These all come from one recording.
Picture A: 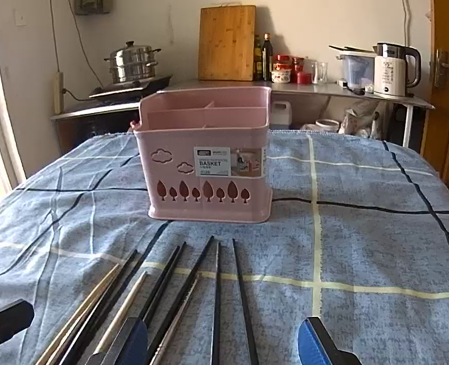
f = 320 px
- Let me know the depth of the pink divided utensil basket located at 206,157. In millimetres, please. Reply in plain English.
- The depth is 335 millimeters.
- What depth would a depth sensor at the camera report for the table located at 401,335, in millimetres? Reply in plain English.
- Close to 189 millimeters.
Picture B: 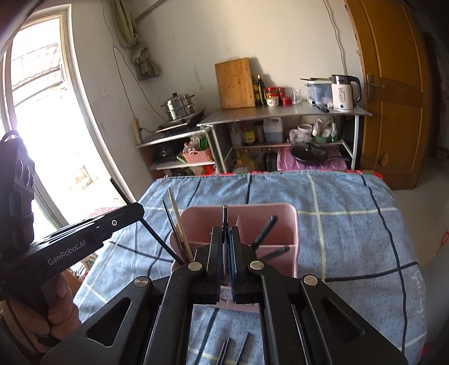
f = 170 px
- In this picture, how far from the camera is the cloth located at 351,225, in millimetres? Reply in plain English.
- It's roughly 278 millimeters from the lens.
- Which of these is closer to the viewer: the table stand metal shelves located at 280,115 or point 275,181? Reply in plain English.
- Closer: point 275,181
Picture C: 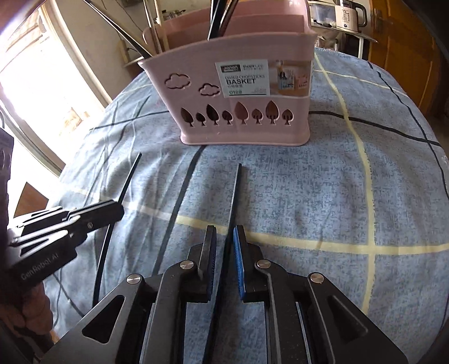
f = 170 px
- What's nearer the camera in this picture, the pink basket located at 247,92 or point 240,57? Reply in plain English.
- Point 240,57, I think.
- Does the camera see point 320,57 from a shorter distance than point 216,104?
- nope
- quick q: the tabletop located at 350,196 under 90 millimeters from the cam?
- nope
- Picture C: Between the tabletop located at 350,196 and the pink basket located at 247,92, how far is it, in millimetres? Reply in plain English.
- That's roughly 121 millimeters.
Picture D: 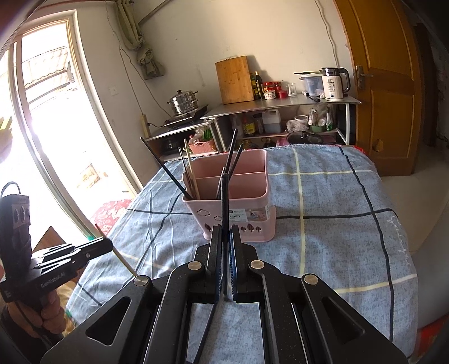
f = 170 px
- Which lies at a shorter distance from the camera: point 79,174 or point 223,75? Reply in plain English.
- Point 223,75 is closer to the camera.
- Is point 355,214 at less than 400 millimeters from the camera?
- yep
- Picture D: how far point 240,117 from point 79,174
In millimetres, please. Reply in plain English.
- About 3709 millimeters.
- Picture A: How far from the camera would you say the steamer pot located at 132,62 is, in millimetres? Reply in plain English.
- Depth: 1495 millimeters.
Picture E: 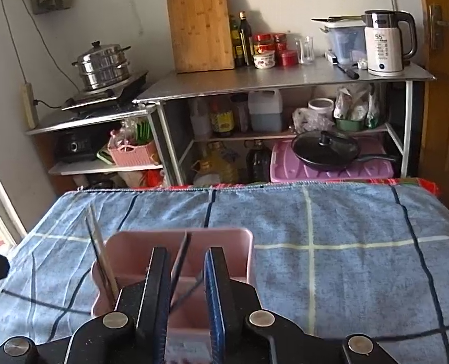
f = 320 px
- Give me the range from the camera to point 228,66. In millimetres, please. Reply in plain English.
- It's about 1480 millimeters away.
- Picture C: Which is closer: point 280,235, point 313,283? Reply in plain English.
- Point 313,283 is in front.
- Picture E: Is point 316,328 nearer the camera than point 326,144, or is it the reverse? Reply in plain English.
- Going with point 316,328.
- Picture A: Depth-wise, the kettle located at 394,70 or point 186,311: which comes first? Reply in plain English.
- It's point 186,311.
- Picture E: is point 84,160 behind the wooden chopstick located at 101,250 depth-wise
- yep
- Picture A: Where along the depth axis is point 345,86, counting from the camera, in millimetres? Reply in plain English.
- It's about 1451 millimeters away.
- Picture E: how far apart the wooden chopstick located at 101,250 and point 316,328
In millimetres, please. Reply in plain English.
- Around 252 millimeters.
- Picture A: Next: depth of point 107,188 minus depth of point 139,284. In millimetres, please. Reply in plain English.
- Point 107,188 is 202 millimeters farther back.
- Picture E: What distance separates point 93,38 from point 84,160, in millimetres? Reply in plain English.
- They're about 707 millimeters apart.
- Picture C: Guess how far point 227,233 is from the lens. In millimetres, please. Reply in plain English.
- 130 millimeters.
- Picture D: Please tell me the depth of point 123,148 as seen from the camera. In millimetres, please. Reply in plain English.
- That's 1305 millimeters.
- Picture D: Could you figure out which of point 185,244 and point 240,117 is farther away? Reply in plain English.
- Point 240,117 is farther.
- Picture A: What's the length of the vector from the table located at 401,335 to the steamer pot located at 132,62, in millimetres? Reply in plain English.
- They're about 1617 millimeters apart.
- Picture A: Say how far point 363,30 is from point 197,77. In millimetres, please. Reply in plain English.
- I'd say 975 millimeters.
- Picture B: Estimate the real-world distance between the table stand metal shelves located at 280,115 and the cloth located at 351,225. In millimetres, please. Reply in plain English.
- Roughly 868 millimeters in a straight line.
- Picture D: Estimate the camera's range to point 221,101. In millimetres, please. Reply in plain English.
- Roughly 1566 millimeters from the viewpoint.
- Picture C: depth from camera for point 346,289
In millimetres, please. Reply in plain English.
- Depth: 83 millimeters.
